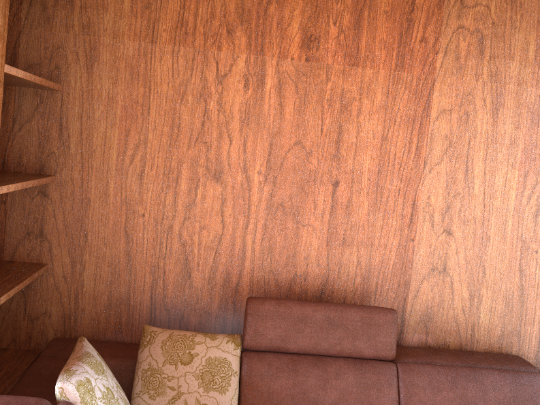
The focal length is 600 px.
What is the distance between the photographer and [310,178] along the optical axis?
2.63 metres

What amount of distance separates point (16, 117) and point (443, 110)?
1830 millimetres

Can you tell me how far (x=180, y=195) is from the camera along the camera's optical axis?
259 cm

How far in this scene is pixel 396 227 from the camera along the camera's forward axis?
2.69 metres

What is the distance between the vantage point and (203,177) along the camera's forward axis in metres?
2.59

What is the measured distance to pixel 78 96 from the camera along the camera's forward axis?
8.25ft

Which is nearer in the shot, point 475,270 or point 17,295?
point 17,295

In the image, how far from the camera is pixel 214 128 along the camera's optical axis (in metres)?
2.58

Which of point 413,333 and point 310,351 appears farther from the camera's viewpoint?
point 413,333

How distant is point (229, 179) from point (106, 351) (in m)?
0.87

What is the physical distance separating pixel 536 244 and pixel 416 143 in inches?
28.5

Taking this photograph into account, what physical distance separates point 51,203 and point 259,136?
928 mm

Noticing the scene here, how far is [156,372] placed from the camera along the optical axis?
230cm

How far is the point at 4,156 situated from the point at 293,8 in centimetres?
137

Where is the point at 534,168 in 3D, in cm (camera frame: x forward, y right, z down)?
(272, 119, -15)

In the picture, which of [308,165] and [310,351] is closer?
[310,351]

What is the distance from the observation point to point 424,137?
2659 millimetres

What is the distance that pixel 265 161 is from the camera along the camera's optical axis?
2609 millimetres

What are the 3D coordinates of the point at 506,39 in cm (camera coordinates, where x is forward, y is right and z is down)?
(265, 104, -72)

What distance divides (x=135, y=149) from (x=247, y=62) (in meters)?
0.60

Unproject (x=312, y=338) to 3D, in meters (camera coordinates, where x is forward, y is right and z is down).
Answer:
(2.45, 0.17, 0.55)
